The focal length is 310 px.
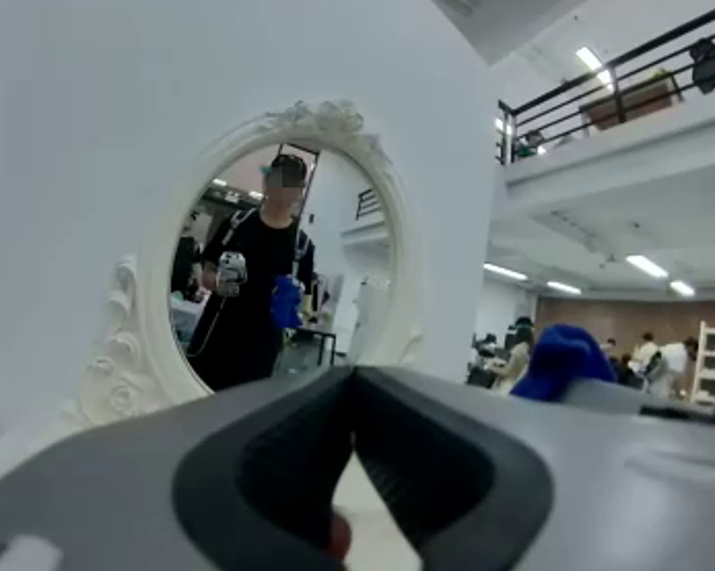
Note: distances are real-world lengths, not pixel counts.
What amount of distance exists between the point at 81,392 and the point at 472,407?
2.145 ft

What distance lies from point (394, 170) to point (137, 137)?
0.525 m

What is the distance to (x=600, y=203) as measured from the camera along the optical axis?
2.498 metres

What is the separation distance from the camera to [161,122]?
45.9cm

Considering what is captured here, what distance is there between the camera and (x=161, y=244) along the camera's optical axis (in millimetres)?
475

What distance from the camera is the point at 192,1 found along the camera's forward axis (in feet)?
1.453

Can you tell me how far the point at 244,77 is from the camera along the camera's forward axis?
511mm

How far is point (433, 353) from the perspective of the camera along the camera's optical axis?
0.741m

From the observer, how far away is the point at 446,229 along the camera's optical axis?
75.3cm

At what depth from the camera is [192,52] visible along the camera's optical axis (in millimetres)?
463

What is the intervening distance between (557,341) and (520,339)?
2.893 m

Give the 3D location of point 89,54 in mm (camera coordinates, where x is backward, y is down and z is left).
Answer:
(-378, -427, 539)

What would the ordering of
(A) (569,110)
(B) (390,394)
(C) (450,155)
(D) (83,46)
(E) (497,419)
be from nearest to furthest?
(E) (497,419) → (B) (390,394) → (D) (83,46) → (C) (450,155) → (A) (569,110)

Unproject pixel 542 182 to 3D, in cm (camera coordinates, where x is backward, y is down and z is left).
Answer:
(-257.7, -89.7, -176.3)

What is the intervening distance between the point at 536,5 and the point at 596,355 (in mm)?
4623

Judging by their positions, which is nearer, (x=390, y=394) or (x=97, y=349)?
(x=390, y=394)

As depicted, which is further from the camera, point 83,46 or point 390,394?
point 83,46

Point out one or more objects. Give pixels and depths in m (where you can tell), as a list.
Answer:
- cloth [567, 355]: 0.174 m
- mirror [256, 285]
